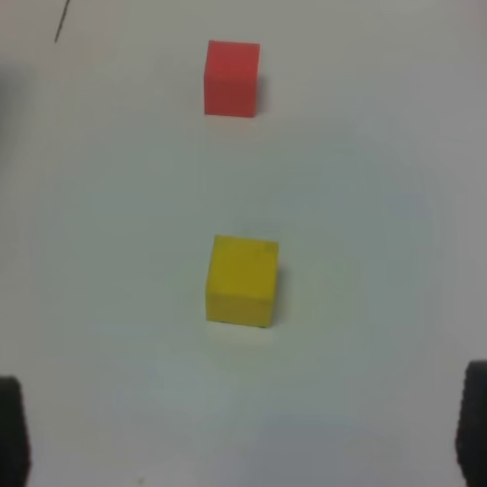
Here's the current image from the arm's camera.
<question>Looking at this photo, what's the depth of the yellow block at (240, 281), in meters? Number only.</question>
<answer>0.361</answer>
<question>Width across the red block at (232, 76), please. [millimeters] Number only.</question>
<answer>41</answer>
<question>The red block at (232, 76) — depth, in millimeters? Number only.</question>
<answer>465</answer>
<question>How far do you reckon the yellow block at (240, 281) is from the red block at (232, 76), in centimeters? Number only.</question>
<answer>18.2</answer>
